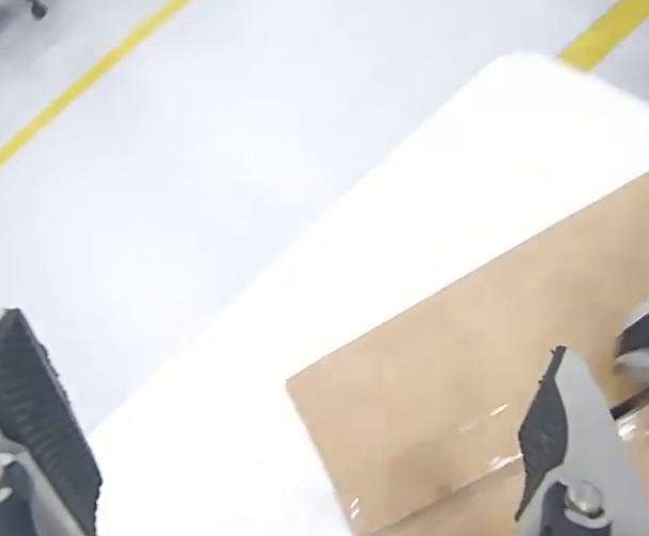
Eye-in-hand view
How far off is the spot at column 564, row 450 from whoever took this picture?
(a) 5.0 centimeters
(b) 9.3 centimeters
b
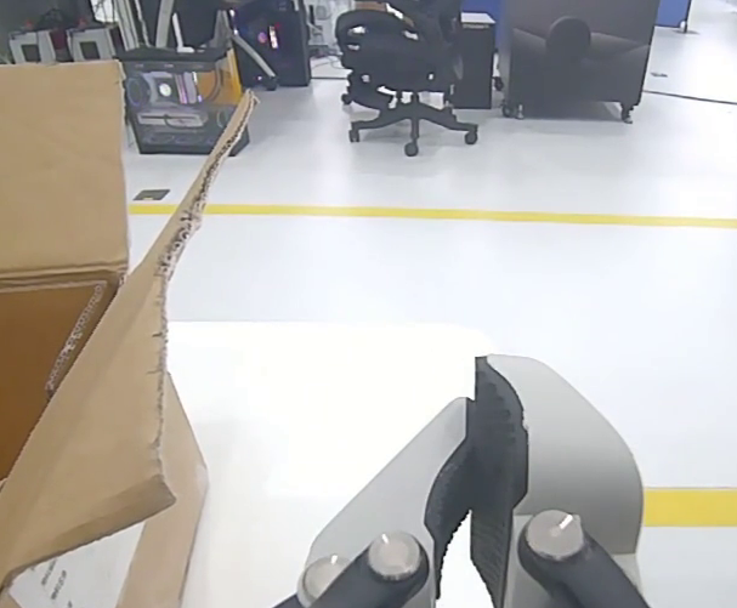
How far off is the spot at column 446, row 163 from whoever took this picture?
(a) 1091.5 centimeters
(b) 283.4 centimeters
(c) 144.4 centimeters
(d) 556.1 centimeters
b
